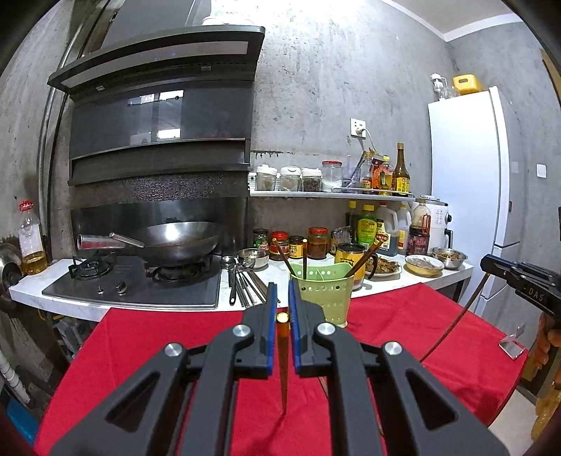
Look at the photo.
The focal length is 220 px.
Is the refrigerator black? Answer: No, the refrigerator is white.
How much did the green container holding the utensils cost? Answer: The photo can't tell us what the green container cost.
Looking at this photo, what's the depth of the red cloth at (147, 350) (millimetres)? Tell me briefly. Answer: From where the picture was taken, the red cloth at (147, 350) is about 327 millimeters away.
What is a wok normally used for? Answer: Frying and cooking food
